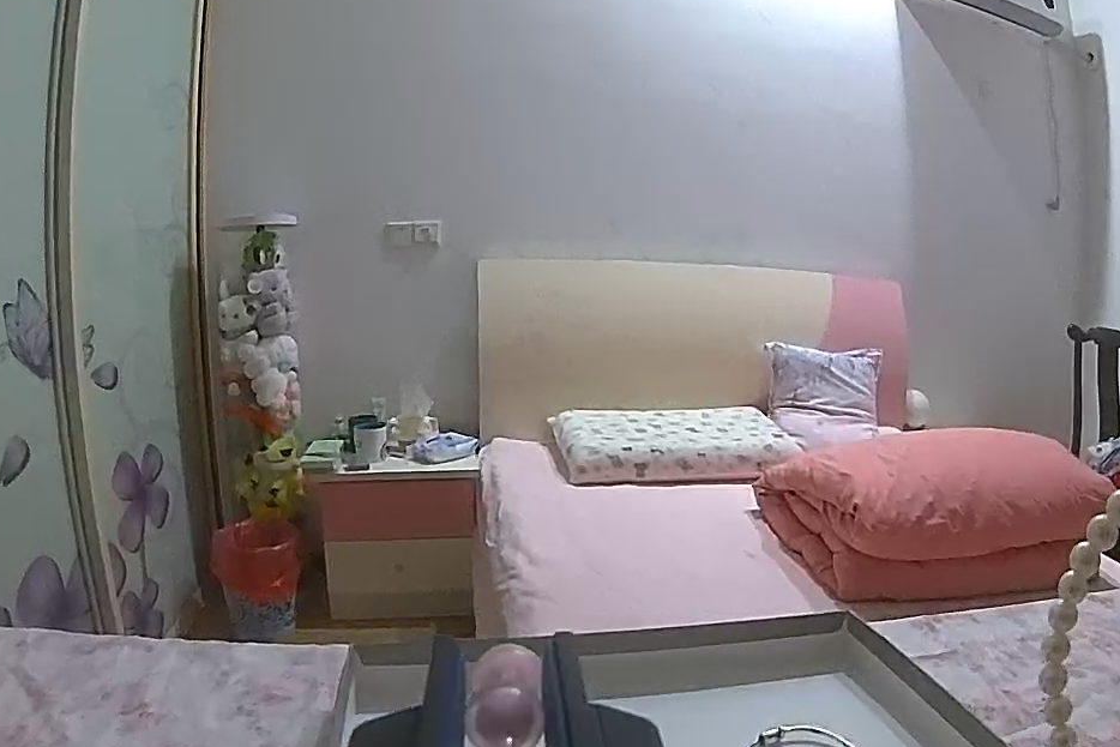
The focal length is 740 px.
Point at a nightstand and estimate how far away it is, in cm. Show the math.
Position in the image: (397, 525)
Endpoints: (393, 457), (396, 619)
Size in the image = sqrt((396 - 393)**2 + (619 - 457)**2) = 162 px
Real size ~ 47.2 cm
Distance from the camera = focal length * real size / size in the image = 740 * 47.2 / 162 = 215.6 cm
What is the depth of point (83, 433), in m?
1.408
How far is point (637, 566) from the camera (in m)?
1.409
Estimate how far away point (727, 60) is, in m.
2.099
